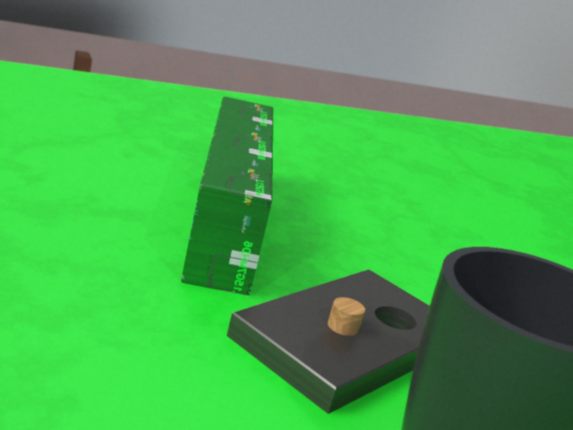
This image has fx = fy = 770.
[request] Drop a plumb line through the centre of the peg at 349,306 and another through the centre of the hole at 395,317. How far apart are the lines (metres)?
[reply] Roughly 0.026 m
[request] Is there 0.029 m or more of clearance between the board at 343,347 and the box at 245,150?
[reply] No
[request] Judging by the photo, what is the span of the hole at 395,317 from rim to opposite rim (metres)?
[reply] Roughly 0.017 m
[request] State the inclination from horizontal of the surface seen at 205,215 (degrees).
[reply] Roughly 90°
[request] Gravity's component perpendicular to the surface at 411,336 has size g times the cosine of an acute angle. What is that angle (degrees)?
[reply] Roughly 0°
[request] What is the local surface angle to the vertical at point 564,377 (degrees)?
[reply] Roughly 1°
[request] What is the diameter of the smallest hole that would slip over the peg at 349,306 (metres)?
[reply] Roughly 0.012 m
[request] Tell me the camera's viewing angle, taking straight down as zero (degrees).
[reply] Roughly 68°
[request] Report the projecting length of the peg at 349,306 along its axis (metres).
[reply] Roughly 0.009 m
